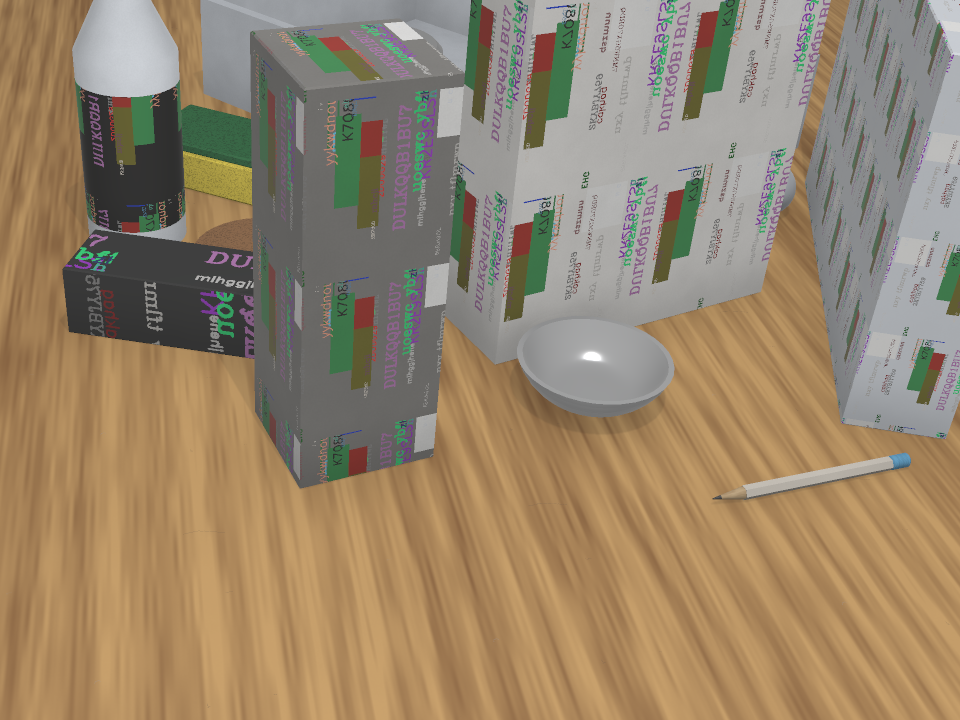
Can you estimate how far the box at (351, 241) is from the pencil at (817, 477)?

26.6 centimetres

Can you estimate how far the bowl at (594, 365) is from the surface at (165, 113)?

28.6 centimetres

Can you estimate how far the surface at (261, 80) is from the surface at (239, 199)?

30.5 centimetres

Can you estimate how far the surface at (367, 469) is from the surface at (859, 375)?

26.3 centimetres

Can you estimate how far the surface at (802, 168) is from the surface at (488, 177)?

38.3 centimetres

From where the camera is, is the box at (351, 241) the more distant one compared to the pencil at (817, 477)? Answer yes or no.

no

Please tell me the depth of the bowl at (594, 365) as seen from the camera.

71.8 centimetres

